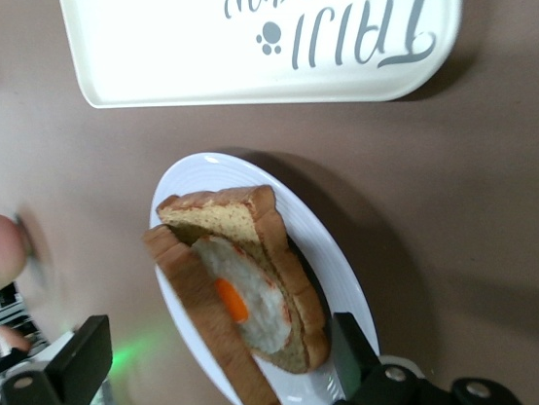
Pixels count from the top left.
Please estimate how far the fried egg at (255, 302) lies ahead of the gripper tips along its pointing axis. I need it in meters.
0.071 meters more.
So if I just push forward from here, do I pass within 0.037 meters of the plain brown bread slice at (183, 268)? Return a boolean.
true
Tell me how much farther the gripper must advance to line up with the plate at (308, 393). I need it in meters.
0.082 meters from the fingertips.
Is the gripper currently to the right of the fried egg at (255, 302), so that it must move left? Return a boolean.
false
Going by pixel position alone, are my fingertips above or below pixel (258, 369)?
The fingertips appear above pixel (258, 369) in the photo.
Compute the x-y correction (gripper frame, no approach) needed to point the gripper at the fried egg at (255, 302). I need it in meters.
The alignment correction needed for the fried egg at (255, 302) in the gripper frame is 0.017 meters to the right and 0.025 meters down.
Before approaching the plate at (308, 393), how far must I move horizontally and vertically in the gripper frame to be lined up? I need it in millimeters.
In the gripper frame, pointing the fingers straight at the plate at (308, 393) calls for a shift of 54 millimeters to the right and 96 millimeters down.
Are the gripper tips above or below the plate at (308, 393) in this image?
The gripper tips appear above the plate at (308, 393) in the image.
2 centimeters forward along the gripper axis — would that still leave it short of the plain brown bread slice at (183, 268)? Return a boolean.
true
